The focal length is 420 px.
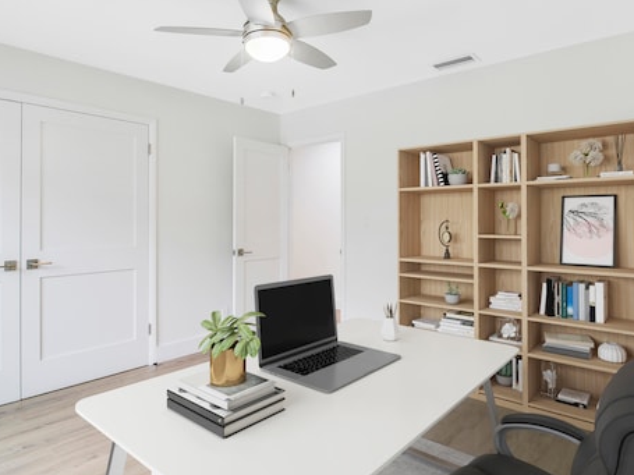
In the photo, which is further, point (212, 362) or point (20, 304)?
point (20, 304)

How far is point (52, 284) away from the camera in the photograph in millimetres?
3121

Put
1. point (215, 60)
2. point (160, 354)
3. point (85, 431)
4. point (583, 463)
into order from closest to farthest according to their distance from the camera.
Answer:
point (583, 463) → point (85, 431) → point (215, 60) → point (160, 354)

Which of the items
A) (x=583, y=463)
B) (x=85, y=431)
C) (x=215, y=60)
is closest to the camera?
(x=583, y=463)

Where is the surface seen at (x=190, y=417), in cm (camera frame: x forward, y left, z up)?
(125, 37, -53)

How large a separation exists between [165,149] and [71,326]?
5.44 ft

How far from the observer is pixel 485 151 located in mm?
3186

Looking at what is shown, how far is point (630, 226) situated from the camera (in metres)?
2.74

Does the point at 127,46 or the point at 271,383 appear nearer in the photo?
the point at 271,383

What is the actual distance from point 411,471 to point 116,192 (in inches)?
115

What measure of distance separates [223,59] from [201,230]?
163 cm

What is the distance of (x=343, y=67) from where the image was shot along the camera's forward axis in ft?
11.1

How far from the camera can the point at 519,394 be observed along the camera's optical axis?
3.00 meters

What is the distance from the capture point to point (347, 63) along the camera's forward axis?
10.8ft

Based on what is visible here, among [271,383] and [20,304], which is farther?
[20,304]

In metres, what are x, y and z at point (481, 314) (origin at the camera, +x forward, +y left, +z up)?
(3.12, -1.19, -0.55)

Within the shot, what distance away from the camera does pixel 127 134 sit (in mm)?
3498

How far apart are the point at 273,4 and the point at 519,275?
251cm

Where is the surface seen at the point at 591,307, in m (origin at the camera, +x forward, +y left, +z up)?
(2.74, -1.73, -0.44)

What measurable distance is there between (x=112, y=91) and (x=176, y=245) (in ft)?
4.64

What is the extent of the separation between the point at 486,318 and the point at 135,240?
2.90m

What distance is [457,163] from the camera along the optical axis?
11.5ft

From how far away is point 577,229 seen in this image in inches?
112
